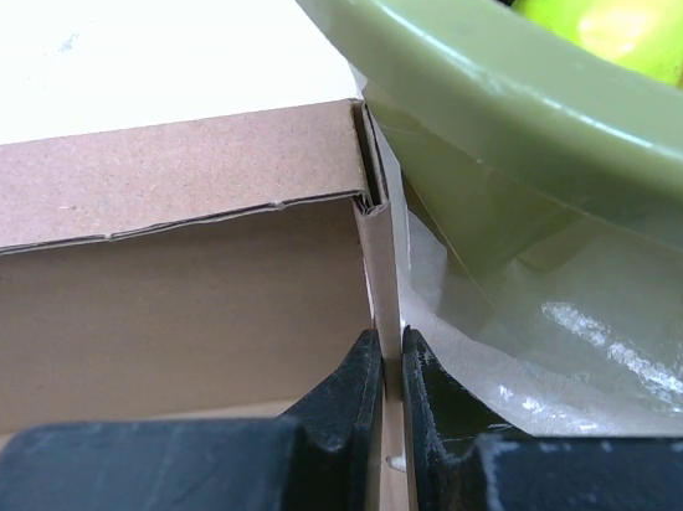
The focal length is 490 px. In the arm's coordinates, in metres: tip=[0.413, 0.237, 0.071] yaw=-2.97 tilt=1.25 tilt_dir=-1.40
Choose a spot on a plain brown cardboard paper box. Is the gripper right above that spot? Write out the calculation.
Plain brown cardboard paper box: at (179, 267)
Spot straight below the gripper: (392, 340)
Gap right in the picture ≈ -0.071 m
Gap up in the picture ≈ 0.024 m
Picture right, in the arm's axes = (cos(yaw), sin(yaw)) = (cos(-2.97), sin(-2.97)) = (-0.985, -0.171)
Picture up, in the arm's axes = (-sin(yaw), cos(yaw)) = (0.171, -0.985)
Move = gap right * picture right + gap up * picture up = -0.071 * (-0.985, -0.171) + 0.024 * (0.171, -0.985) = (0.074, -0.011) m
New position = tip + move = (0.413, 0.237) + (0.074, -0.011) = (0.487, 0.226) m
Distance to move = sqrt(0.074^2 + (-0.011)^2) = 0.075 m
Lined up (within 0.02 m)? 0.075 >= 0.02, so no
